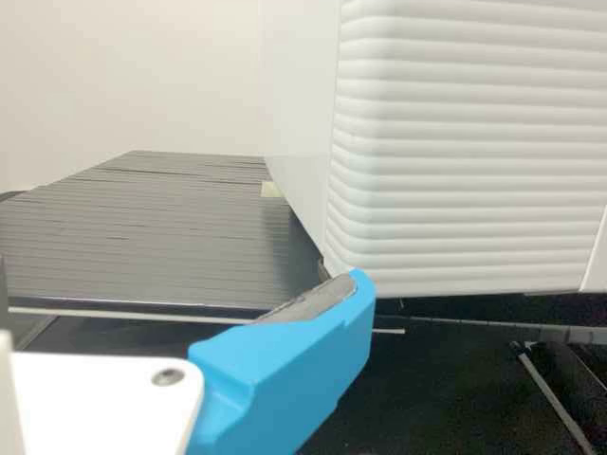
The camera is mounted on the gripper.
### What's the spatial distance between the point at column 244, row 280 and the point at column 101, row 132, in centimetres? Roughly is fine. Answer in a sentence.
The distance of the point at column 244, row 280 from the point at column 101, row 132 is about 70 cm.

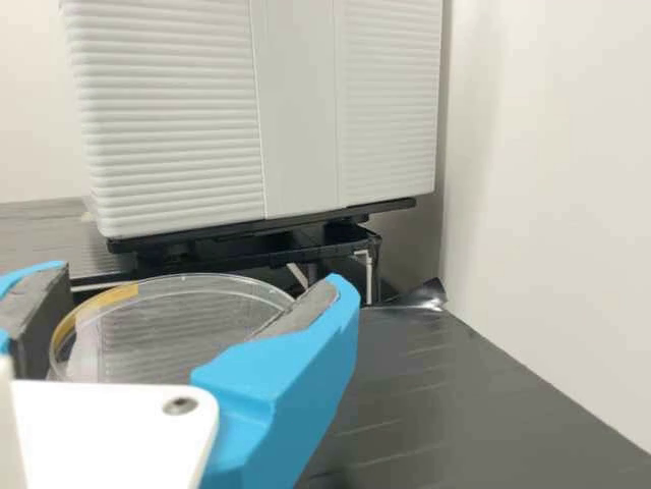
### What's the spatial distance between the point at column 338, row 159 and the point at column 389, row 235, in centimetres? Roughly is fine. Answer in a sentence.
The distance of the point at column 338, row 159 from the point at column 389, row 235 is about 25 cm.

